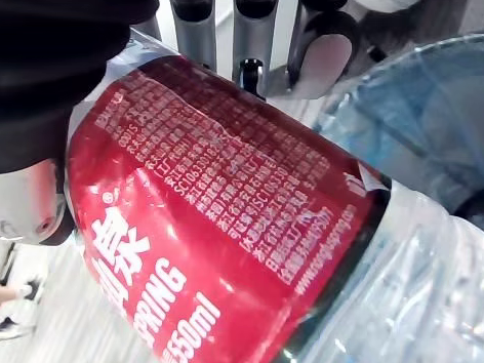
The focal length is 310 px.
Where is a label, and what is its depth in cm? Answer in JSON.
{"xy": [230, 207], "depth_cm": 6.9}
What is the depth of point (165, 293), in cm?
7.1
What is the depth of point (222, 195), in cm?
7.0
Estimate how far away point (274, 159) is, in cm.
7.3
